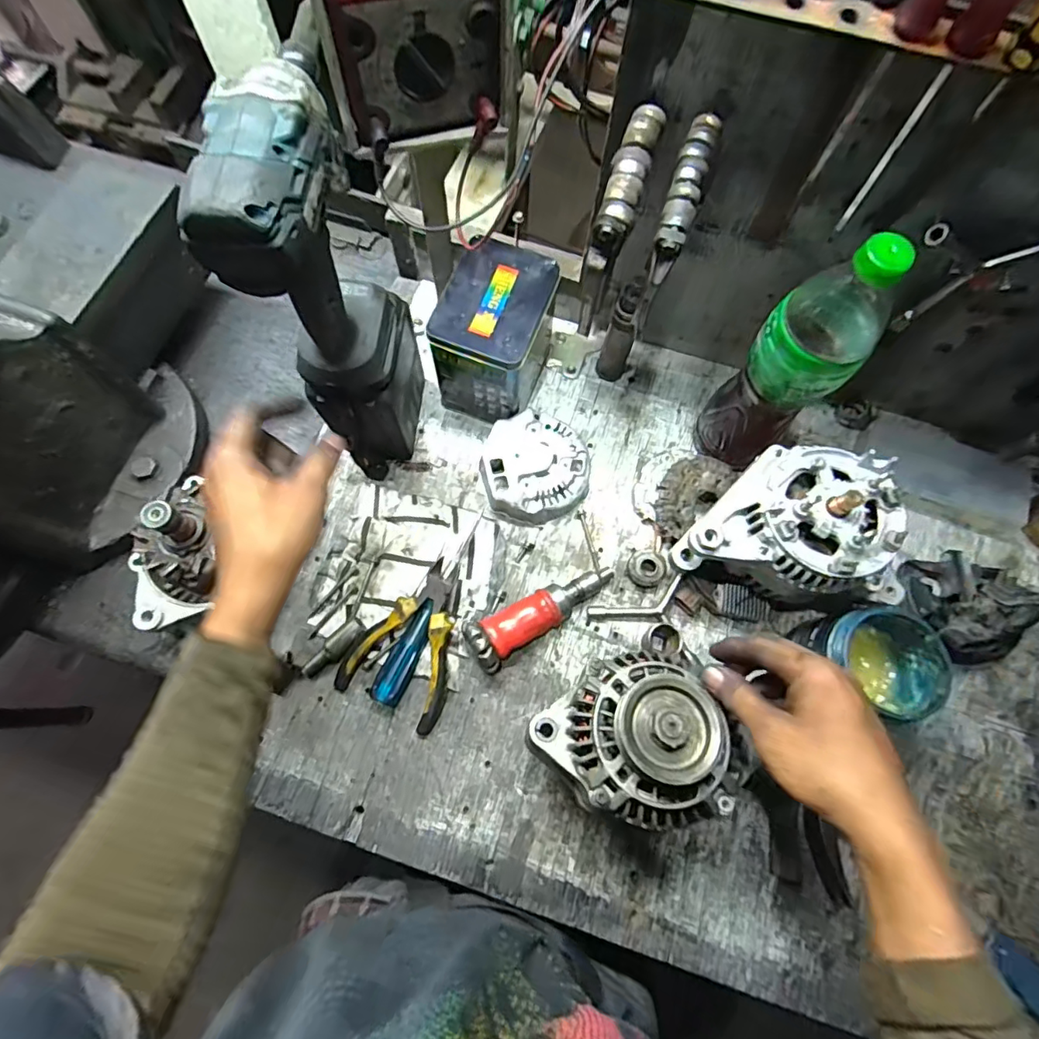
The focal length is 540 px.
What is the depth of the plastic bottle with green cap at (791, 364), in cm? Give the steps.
Edges: (698, 452), (911, 240)
Actual size parallel to the image plane ≈ 25.5 cm
Apparent size = √((911 - 698)² + (452 - 240)²) = 301 px
Depth = focal length · actual size / apparent size = 540 · 25.5 / 301 = 45.7 cm
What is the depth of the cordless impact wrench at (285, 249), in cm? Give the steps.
Edges: (216, 82), (379, 480)
Actual size parallel to the image plane ≈ 34.8 cm
Apparent size = √((379 - 216)² + (480 - 82)²) = 430 px
Depth = focal length · actual size / apparent size = 540 · 34.8 / 430 = 43.7 cm
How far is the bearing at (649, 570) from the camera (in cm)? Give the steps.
Edges: (626, 569), (666, 569)
Actual size parallel to the image plane ≈ 4.0 cm
Apparent size = 666 - 626 = 40 px
Depth = focal length · actual size / apparent size = 540 · 4.0 / 40 = 54.0 cm
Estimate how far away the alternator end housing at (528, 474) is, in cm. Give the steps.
Edges: (533, 411), (533, 526)
Actual size parallel to the image plane ≈ 11.9 cm
Apparent size = 526 - 411 = 115 px
Depth = focal length · actual size / apparent size = 540 · 11.9 / 115 = 55.9 cm
